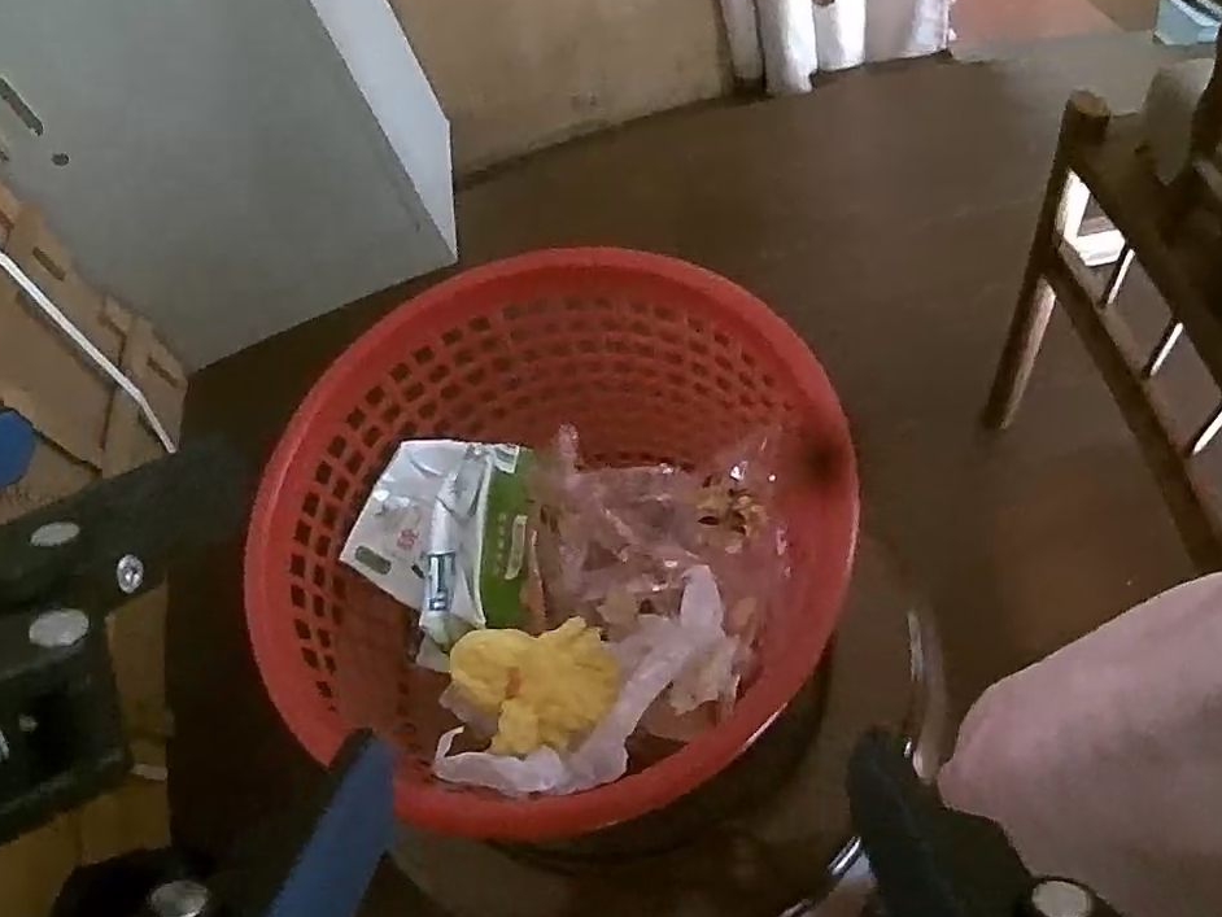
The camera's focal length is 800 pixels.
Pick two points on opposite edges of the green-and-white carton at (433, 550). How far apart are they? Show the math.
Actual size ≈ 9.1 cm
Endpoints: (426, 667), (441, 439)
Apparent size = √((441 - 426)² + (667 - 439)²) = 228 px
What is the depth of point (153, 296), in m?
0.991
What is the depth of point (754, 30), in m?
1.211
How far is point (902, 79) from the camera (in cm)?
122.3
